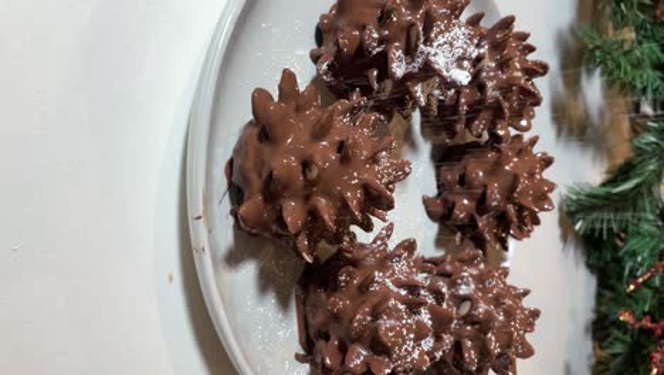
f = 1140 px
The spot at pixel x=517, y=78 lies at a distance from the chocolate pinecone @ x=311, y=168 of about 14.0 centimeters.
The chocolate pinecone @ x=311, y=168 appears at a camera distance of 40.3 centimeters.
Looking through the camera, the spot at pixel x=80, y=132 is about 38.0 centimeters away.
